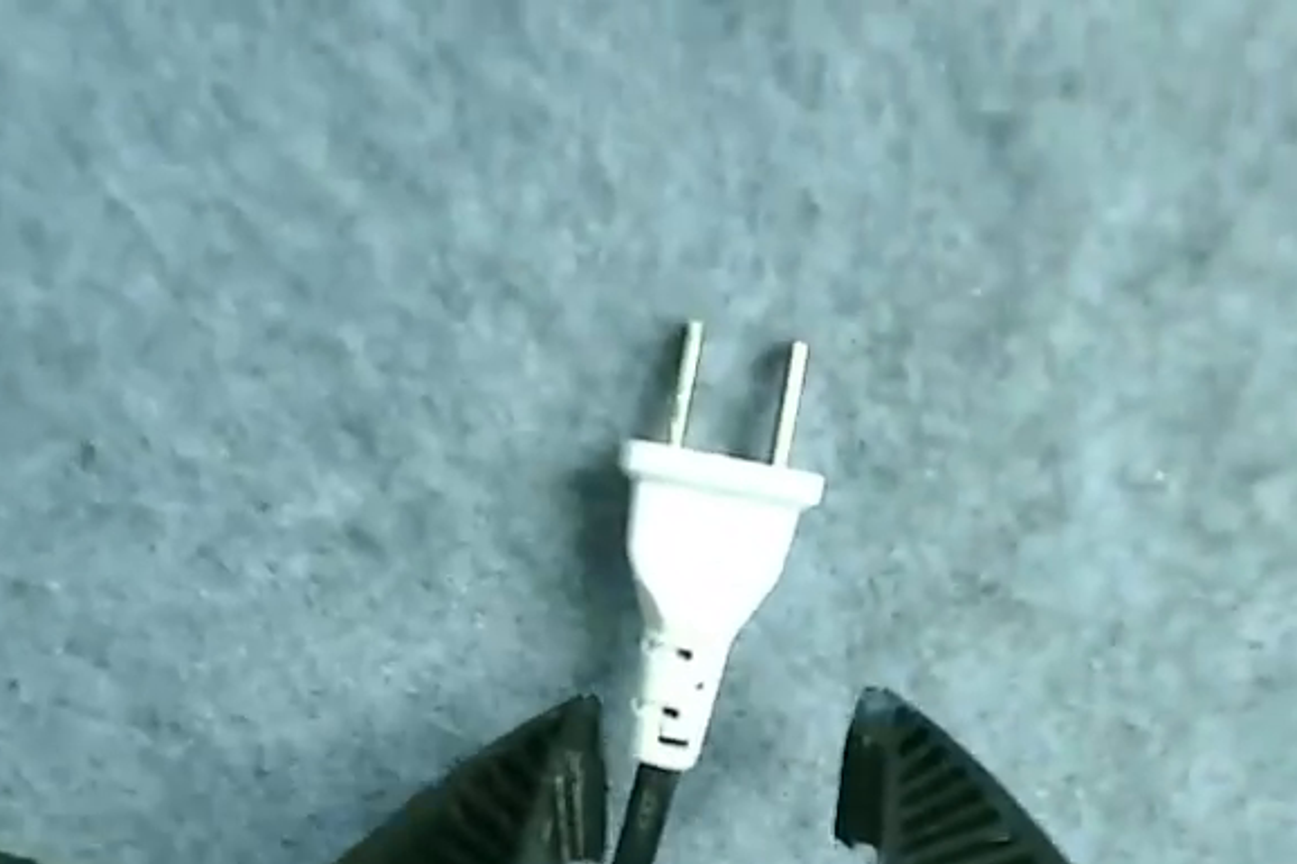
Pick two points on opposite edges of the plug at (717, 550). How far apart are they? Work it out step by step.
Actual size ≈ 1.8 cm
Endpoints: (632, 510), (778, 579)
Size in pixels = √((778 - 632)² + (579 - 510)²) = 161 px
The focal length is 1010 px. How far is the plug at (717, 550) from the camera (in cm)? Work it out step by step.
Depth = focal length × actual size / size in pixels = 1010 × 1.8 / 161 = 11.3 cm
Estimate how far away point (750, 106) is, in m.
0.110
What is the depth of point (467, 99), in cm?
10.9
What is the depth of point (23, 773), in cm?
13.6
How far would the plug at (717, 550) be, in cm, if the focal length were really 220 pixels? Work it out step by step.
Depth = focal length × actual size / size in pixels = 220 × 1.8 / 161 = 2.5 cm
